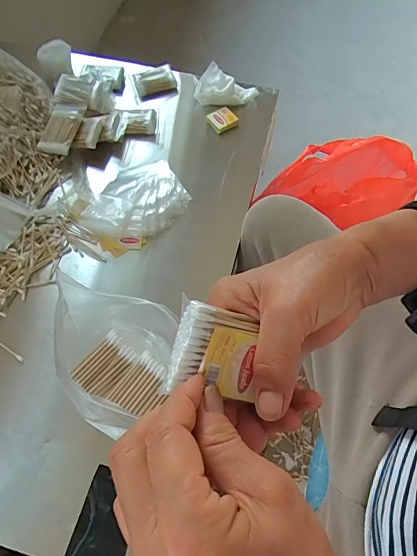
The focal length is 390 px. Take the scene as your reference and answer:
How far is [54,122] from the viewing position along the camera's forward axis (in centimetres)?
65.3

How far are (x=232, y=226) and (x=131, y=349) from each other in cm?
30.9

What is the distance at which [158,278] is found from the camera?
21.09 inches

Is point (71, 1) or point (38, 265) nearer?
point (38, 265)

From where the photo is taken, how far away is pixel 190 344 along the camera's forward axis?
218 mm

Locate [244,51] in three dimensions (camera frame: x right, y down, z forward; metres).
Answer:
(0.146, -0.910, 1.552)

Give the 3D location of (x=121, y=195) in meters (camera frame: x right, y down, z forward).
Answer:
(-0.135, -0.127, 0.597)

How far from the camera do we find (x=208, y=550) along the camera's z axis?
14.1 cm

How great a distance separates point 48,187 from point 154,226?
0.640ft

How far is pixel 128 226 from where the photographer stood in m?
0.571

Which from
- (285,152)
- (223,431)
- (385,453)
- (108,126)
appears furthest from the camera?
(285,152)

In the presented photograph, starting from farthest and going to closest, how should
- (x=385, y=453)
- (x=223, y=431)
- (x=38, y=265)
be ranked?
(x=38, y=265) > (x=385, y=453) > (x=223, y=431)

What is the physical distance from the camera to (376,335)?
0.423 metres

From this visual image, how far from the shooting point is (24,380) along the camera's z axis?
19.28 inches

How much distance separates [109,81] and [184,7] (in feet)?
3.281

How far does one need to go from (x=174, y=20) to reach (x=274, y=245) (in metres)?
1.370

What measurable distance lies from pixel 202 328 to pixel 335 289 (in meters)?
0.079

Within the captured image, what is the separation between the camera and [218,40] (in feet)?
4.949

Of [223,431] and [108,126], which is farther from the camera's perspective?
[108,126]

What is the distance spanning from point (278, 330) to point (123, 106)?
676 mm

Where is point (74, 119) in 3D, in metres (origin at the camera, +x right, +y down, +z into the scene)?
(-0.219, -0.259, 0.629)

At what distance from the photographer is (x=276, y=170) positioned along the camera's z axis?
53.38 inches

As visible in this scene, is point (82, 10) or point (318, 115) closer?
point (318, 115)
